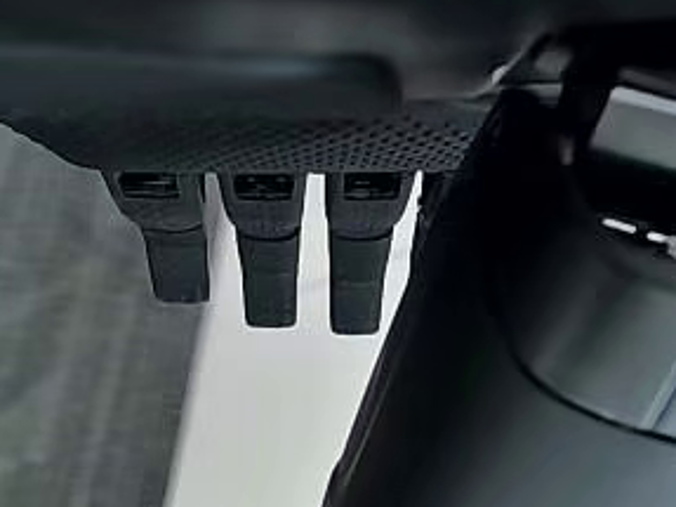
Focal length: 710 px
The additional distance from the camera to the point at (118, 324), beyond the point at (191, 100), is 68.7 cm.
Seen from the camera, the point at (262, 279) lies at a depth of 17.9 cm.
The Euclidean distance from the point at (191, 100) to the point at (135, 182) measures 6.2 cm.
